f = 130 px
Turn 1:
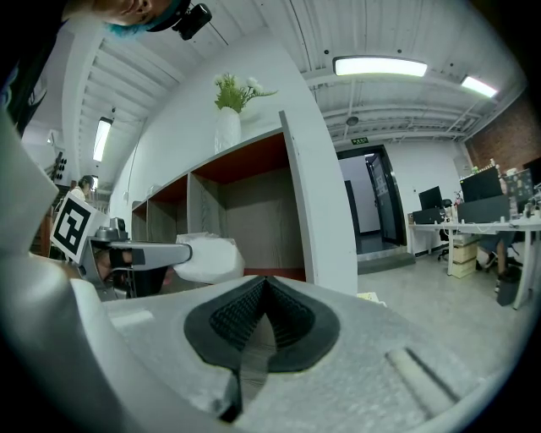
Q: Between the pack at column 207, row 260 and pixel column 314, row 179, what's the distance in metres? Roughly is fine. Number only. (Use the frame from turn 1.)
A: 0.28
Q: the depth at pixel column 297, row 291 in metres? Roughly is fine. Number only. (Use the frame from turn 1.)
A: 0.08
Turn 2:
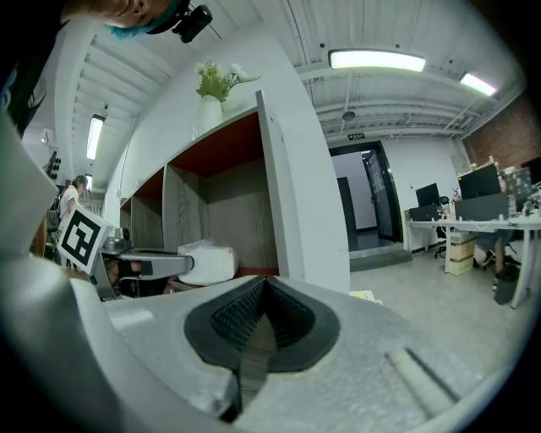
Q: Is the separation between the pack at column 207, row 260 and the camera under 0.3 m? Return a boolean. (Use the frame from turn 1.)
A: true
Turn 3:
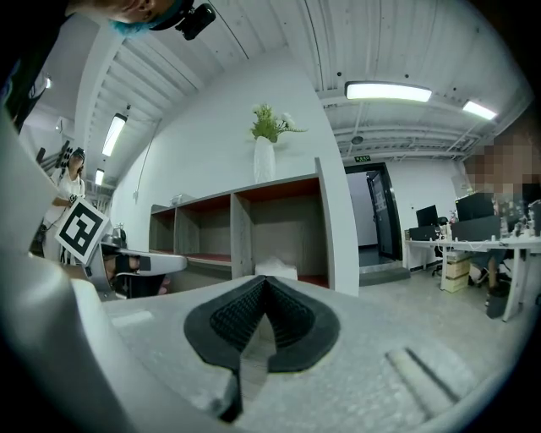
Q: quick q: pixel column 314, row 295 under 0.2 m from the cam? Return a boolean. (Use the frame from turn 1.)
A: true
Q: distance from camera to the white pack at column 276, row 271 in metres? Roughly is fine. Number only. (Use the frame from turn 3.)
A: 0.33
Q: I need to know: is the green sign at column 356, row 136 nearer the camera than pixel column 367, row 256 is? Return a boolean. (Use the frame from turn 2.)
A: true
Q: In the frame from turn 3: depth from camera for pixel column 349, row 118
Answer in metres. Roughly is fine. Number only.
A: 1.52
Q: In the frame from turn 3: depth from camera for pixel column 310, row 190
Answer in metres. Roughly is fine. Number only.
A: 0.37
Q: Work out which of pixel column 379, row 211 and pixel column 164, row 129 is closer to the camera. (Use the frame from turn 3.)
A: pixel column 164, row 129
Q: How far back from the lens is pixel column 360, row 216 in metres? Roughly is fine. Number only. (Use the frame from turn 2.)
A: 3.12
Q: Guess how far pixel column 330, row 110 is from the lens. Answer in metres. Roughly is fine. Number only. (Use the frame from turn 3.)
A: 1.43
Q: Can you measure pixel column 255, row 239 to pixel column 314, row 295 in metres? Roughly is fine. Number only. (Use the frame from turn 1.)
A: 0.28
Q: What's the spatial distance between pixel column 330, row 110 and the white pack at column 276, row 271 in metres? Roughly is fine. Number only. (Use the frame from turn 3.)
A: 2.17
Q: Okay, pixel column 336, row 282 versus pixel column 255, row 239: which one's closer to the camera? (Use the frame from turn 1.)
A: pixel column 336, row 282
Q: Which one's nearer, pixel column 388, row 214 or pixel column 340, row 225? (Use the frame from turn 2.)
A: pixel column 340, row 225
